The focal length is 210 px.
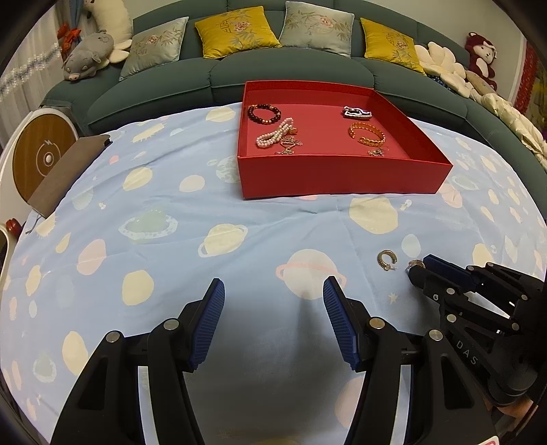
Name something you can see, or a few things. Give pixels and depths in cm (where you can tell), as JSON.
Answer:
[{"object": "dark bead bracelet", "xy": [264, 114]}, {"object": "gold cuff", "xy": [368, 134], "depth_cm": 28.3}, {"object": "green sofa", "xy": [273, 75], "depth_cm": 67.0}, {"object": "red tray", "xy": [341, 177], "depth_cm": 18.5}, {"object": "pearl bracelet", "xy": [273, 134]}, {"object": "brown notebook", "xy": [68, 171]}]

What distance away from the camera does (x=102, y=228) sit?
7.13 inches

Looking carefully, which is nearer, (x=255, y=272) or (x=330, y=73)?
(x=255, y=272)

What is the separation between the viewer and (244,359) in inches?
4.82

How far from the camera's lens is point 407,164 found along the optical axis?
172mm

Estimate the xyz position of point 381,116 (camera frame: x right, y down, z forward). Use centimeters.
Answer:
(18.8, -19.9, 30.0)

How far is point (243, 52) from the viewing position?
2.506ft

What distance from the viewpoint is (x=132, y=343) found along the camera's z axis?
6.5 centimetres

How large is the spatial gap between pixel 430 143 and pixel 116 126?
3.858 feet

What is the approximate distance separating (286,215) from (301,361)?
0.122 m

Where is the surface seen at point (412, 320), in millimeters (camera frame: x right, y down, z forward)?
(110, 72, 132)

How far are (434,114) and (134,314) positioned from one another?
1.291 m

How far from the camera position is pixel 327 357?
123 mm

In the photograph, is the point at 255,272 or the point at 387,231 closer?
the point at 255,272

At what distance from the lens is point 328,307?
11.0 cm

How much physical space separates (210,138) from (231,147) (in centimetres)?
4.4

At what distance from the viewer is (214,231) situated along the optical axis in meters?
0.181

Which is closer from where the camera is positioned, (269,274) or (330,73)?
(269,274)
